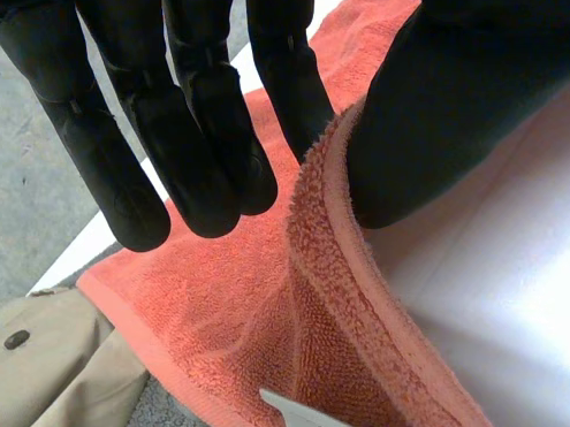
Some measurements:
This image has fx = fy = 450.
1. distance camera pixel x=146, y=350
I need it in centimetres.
23.9 centimetres.
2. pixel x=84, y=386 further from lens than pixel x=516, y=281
Yes.
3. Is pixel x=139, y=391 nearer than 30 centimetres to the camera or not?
Yes.
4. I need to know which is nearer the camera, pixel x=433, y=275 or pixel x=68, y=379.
Pixel x=433, y=275.
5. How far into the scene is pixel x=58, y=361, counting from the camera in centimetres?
24.9 centimetres.
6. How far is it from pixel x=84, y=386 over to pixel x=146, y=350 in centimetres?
3.7 centimetres.
